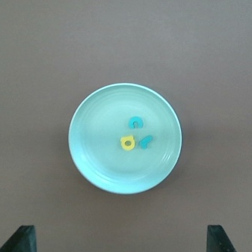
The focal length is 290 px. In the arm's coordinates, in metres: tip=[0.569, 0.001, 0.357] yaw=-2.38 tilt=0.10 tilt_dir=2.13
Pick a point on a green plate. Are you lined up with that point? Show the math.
Green plate: at (86, 155)
Spot straight below the gripper: (139, 118)
Gap right in the picture ≈ -0.096 m
Gap up in the picture ≈ -0.066 m
Picture right, in the arm's axes = (cos(yaw), sin(yaw)) = (cos(-2.38), sin(-2.38)) = (-0.724, -0.690)
Picture up, in the arm's axes = (-sin(yaw), cos(yaw)) = (0.690, -0.724)
Move = gap right × picture right + gap up × picture up = -0.096 × (-0.724, -0.690) + (-0.066) × (0.690, -0.724) = (0.024, 0.114) m
New position = tip + move = (0.569, 0.001) + (0.024, 0.114) = (0.593, 0.115) m
Distance to move = √(0.024² + 0.114²) = 0.116 m
Lined up (within 0.02 m)? 0.116 ≥ 0.02, so no
